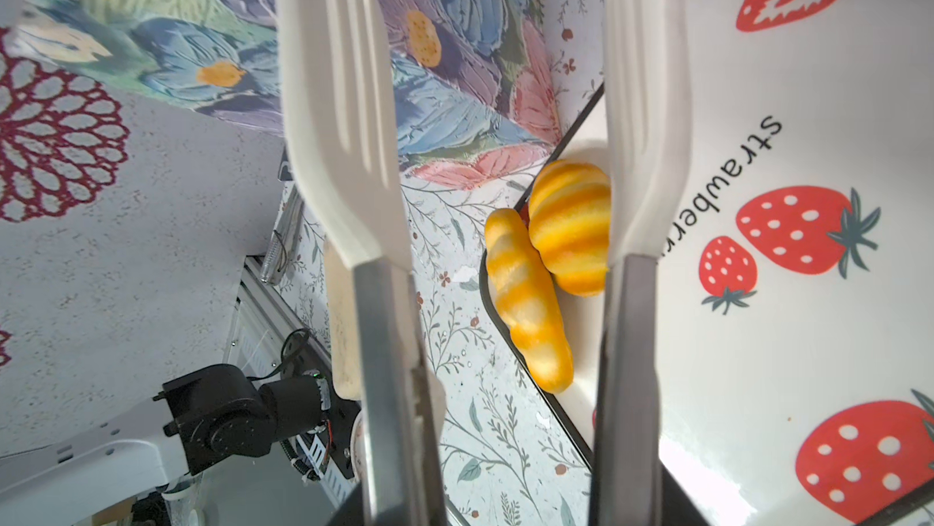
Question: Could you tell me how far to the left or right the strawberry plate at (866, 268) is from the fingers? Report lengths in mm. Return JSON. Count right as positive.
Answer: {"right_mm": 184}

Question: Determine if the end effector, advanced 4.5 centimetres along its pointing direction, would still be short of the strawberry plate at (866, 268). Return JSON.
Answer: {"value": true}

